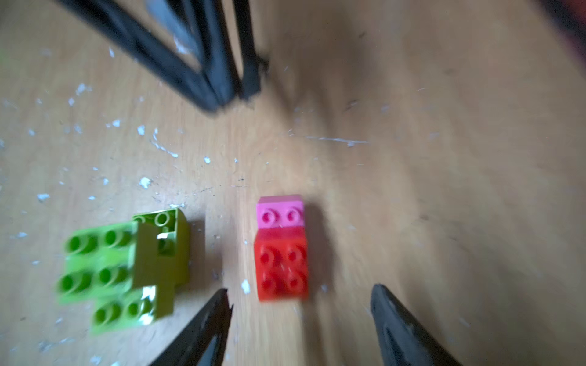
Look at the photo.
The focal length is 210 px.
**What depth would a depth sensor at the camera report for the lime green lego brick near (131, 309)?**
4.1 inches.

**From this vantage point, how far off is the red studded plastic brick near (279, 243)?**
5.0 inches.

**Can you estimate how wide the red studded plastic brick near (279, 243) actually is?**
1.2 inches.

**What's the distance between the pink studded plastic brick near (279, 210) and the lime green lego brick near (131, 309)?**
3.6 inches.

